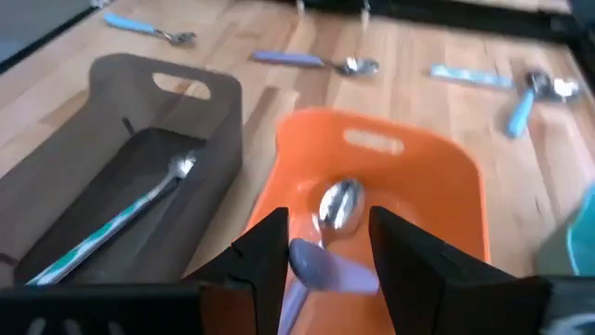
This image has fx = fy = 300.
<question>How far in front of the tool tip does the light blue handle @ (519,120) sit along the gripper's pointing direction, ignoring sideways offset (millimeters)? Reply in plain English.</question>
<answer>Along where the gripper points, the separation between its tips and the light blue handle @ (519,120) is 241 mm.</answer>
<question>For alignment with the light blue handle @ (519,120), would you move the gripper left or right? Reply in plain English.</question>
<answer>Measured against the claw, the light blue handle @ (519,120) lies right.</answer>
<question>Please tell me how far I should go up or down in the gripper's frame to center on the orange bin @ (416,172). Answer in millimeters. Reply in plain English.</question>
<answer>In the tool frame, the vertical correction needed to align with the orange bin @ (416,172) is 32 mm down.</answer>
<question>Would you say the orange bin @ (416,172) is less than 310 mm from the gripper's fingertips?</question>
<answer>yes</answer>
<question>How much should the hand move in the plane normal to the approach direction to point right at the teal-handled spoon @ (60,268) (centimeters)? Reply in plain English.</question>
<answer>To line the gripper up with the teal-handled spoon @ (60,268) in its own frame, it should move 18.7 cm left and 8.9 cm down.</answer>
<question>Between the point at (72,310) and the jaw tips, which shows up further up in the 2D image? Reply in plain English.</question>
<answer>In the 2D image, the jaw tips appear further up.</answer>
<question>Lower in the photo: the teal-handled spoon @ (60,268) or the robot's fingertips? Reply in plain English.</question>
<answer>The teal-handled spoon @ (60,268) is lower in the photo.</answer>
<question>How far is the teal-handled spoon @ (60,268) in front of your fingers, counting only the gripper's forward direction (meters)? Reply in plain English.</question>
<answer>In the gripper's forward direction, the gap from the tips to the teal-handled spoon @ (60,268) measures 0.082 m.</answer>
